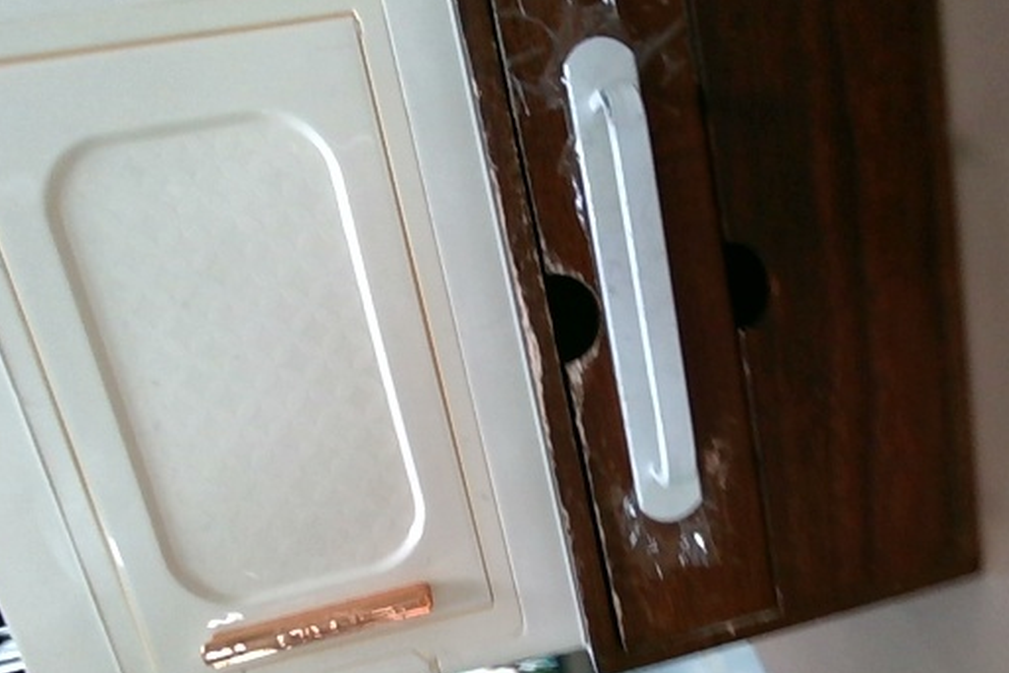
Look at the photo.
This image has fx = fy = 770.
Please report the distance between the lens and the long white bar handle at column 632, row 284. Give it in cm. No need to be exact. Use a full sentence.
Along the camera's viewing axis, the long white bar handle at column 632, row 284 is 32 cm out.
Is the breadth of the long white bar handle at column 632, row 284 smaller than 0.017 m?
No.
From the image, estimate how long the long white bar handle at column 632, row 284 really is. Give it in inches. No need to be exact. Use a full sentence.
The longest side of the long white bar handle at column 632, row 284 is approximately 8 in.
